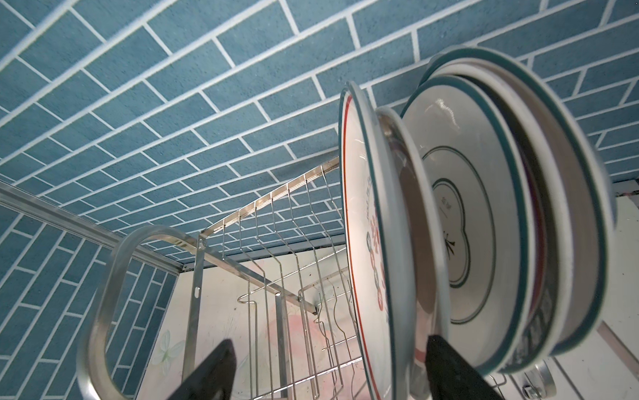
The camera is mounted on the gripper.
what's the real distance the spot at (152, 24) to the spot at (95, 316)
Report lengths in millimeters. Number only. 285
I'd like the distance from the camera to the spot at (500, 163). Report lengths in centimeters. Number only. 11.4
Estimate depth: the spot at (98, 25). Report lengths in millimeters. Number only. 289
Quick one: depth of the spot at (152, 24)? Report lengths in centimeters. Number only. 28.5
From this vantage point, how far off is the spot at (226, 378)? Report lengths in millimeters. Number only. 84
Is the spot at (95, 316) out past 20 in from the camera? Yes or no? no
